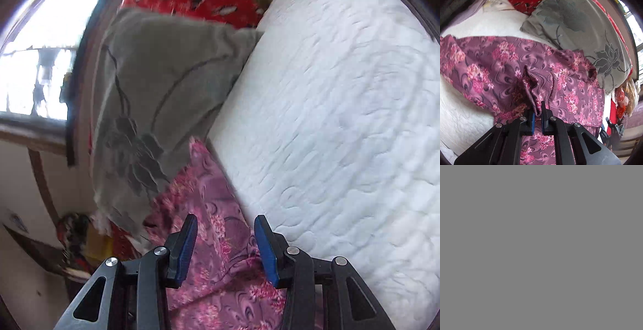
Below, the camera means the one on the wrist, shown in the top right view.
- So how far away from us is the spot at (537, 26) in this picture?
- 18.8 centimeters.
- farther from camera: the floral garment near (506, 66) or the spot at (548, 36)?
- The spot at (548, 36).
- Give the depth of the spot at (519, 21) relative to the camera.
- 21.0 centimeters.
